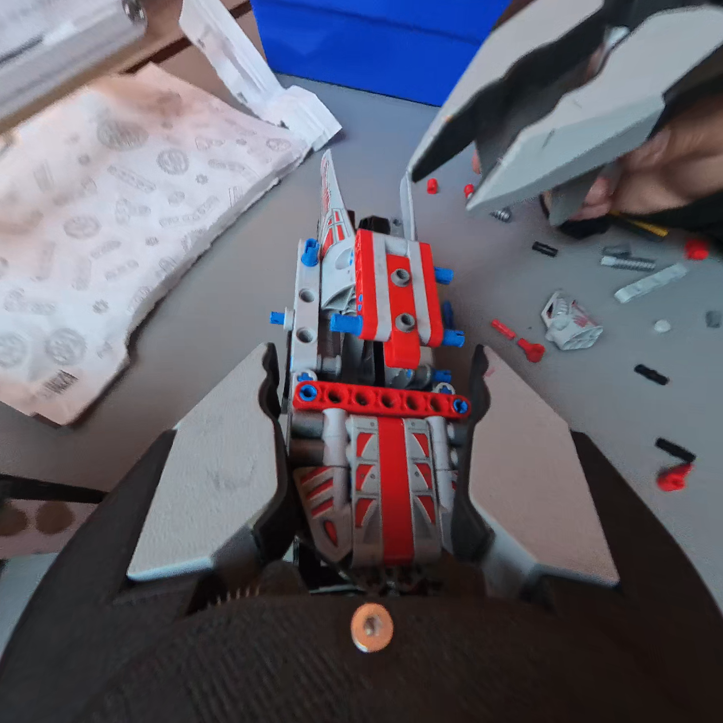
camera range to the point at (299, 660) - 4.5 centimetres.
the point at (377, 198) → the point at (355, 306) length - 17.1 centimetres.
depth difference (the point at (377, 198) farther than the point at (517, 574)) - 20.6 centimetres.
estimated depth of the point at (671, 75) - 11.2 centimetres.
camera proximity the point at (355, 306) vs the point at (480, 268) - The point at (355, 306).
sensor-to-point at (721, 460) distance - 17.2 centimetres.
Distance (the point at (480, 268), the point at (671, 75)) - 12.7 centimetres.
